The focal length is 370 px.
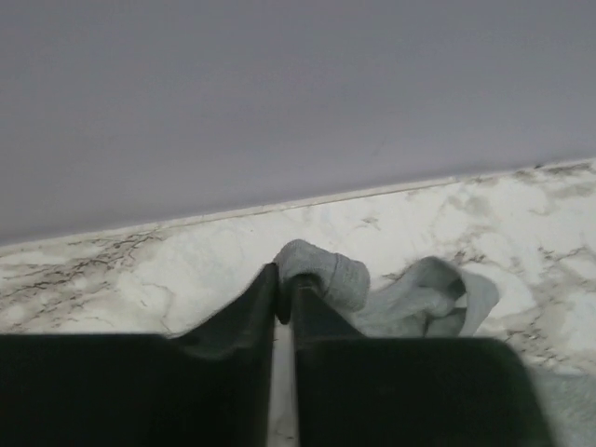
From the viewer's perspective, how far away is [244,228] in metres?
0.293

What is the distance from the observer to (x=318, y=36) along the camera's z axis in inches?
5.99

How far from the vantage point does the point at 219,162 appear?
8.95 inches

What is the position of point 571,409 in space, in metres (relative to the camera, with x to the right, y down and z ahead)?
(0.210, 0.141, 0.280)

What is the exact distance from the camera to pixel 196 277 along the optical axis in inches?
10.72

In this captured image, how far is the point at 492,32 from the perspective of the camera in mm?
175

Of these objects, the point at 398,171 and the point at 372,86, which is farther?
the point at 398,171

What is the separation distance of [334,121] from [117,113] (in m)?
0.116

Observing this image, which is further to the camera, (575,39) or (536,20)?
(575,39)

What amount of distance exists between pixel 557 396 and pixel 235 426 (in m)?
0.324

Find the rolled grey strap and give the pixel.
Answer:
(321,272)

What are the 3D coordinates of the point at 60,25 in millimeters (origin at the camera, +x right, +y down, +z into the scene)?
(-80, -67, 120)

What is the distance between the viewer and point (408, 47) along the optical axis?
171 mm

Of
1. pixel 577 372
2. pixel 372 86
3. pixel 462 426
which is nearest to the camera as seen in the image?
pixel 462 426

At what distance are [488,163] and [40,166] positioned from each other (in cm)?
35.5

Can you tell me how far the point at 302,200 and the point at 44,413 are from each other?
28.6cm

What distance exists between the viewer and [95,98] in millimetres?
153

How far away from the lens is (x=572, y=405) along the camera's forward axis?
0.282 metres
